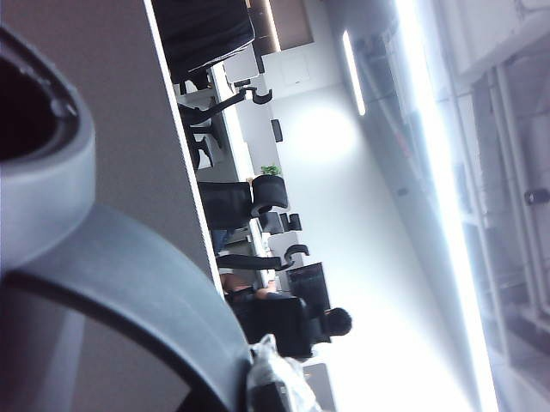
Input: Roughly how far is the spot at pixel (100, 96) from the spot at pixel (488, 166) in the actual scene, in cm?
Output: Just about 383.5 centimetres.
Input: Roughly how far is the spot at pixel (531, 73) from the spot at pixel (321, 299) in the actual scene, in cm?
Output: Just about 253.5 centimetres.
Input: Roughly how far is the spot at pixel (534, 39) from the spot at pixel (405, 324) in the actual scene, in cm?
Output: Just about 286.0 centimetres.
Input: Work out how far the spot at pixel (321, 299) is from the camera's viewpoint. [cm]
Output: The spot at pixel (321, 299) sits about 350.8 centimetres away.
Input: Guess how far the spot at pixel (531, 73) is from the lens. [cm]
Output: About 312.0 centimetres.
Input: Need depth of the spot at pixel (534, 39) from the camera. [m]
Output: Its depth is about 2.984 metres.
